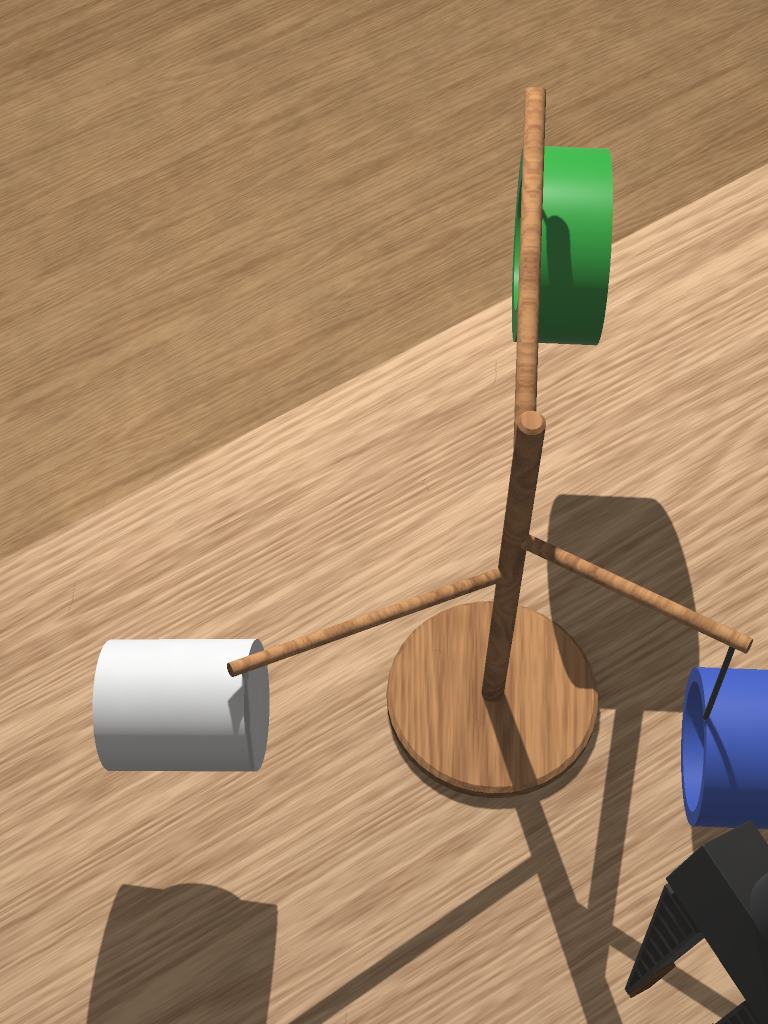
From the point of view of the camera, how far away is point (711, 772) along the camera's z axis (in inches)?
41.36

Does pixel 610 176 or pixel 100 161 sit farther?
pixel 100 161

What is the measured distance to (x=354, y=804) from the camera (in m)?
1.164

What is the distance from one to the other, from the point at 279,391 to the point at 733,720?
48.24 inches

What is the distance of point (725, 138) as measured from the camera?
241.9 centimetres

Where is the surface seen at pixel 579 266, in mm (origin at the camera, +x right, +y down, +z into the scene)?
(108, -135, 1035)

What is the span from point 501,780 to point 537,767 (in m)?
0.024

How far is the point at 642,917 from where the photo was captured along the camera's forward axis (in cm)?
112.9

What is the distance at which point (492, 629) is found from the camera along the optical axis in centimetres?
110.6

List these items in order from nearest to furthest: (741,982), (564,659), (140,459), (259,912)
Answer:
(741,982) < (259,912) < (564,659) < (140,459)

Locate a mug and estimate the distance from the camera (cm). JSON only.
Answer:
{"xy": [179, 706], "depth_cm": 99.3}

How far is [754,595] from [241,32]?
4.937 feet

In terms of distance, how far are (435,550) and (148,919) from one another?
12.22 inches

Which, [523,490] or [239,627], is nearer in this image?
[523,490]

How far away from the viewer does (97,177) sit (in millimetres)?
2373

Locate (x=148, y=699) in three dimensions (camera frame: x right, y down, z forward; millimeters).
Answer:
(-125, 99, 995)

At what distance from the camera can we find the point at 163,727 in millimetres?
995

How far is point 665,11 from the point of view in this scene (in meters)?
2.534
